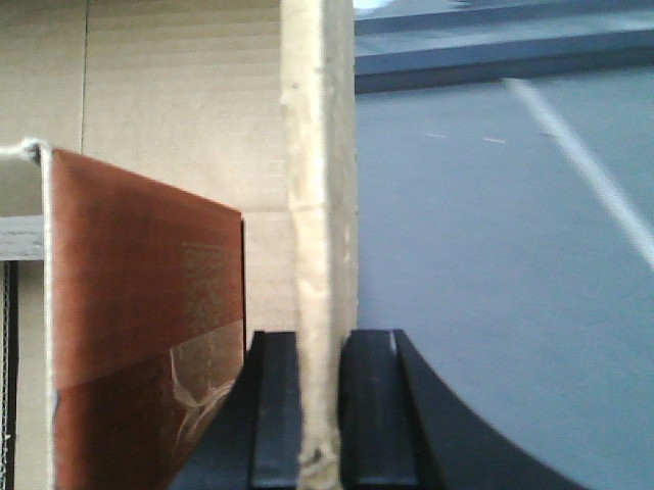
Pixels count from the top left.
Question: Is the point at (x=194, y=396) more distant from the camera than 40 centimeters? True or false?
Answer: False.

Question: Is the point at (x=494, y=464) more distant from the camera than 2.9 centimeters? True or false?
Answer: True.

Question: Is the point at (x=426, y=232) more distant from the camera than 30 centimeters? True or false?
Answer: True.

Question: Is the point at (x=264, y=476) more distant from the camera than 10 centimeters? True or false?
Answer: False.

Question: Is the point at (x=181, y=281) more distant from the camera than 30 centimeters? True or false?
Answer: False.

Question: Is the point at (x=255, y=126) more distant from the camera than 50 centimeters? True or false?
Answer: False.

